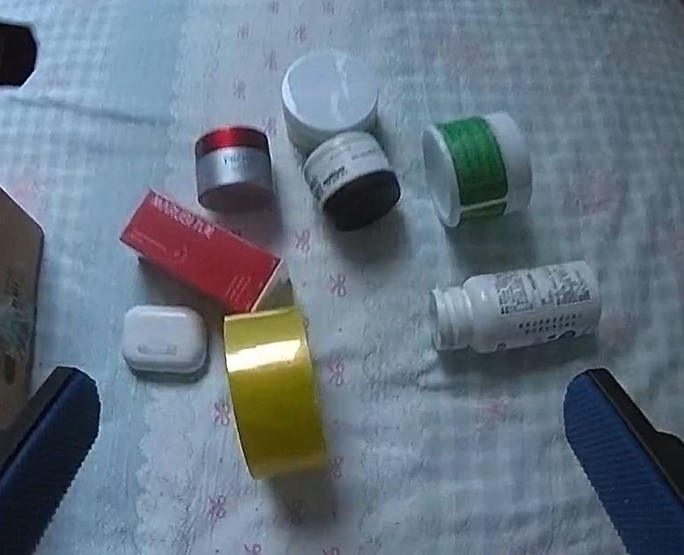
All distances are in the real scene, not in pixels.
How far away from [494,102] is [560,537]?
1.029 feet

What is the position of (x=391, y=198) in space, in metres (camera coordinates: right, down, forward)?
(0.031, -0.050, 0.345)

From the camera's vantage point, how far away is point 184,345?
33.3 centimetres

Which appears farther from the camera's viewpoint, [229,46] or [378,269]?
[229,46]

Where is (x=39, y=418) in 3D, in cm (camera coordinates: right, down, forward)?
(-5.8, 2.9, 9.3)

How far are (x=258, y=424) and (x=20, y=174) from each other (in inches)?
11.29

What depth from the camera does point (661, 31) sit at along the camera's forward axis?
42.8 cm

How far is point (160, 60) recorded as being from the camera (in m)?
0.402

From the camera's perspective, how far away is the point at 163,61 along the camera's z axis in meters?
0.402

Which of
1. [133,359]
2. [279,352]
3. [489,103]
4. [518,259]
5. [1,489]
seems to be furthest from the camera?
[489,103]

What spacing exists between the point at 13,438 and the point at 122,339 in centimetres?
26.4

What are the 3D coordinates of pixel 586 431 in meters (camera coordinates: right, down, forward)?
(0.055, 0.036, 0.112)

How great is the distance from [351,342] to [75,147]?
0.842 ft

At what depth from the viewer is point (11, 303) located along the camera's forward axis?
0.313 meters

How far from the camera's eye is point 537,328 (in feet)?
1.021

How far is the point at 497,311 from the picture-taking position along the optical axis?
0.309 m

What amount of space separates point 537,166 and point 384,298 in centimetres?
15.1

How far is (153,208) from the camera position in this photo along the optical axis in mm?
332

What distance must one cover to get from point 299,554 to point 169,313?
172 mm

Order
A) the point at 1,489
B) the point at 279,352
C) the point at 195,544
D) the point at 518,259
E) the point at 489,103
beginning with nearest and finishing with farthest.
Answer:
1. the point at 1,489
2. the point at 279,352
3. the point at 195,544
4. the point at 518,259
5. the point at 489,103

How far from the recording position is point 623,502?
3.64 inches

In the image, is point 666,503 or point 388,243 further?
point 388,243
